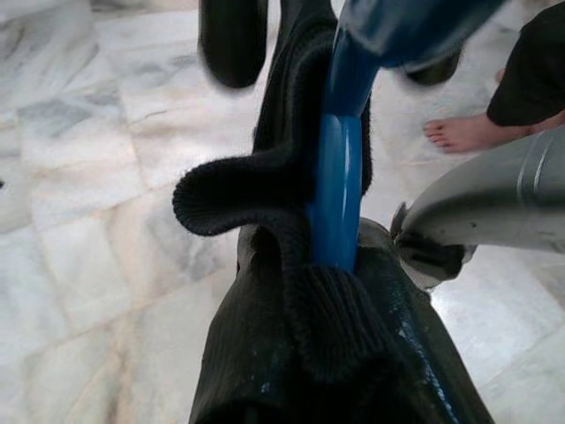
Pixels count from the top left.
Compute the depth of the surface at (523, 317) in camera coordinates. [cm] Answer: ~74.6cm
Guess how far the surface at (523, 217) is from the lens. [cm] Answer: ~27.9cm
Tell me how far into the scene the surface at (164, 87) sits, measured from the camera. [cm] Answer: ~93.6cm
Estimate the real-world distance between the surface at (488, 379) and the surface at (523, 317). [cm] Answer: ~15.0cm
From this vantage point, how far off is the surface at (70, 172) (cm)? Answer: ~86.7cm
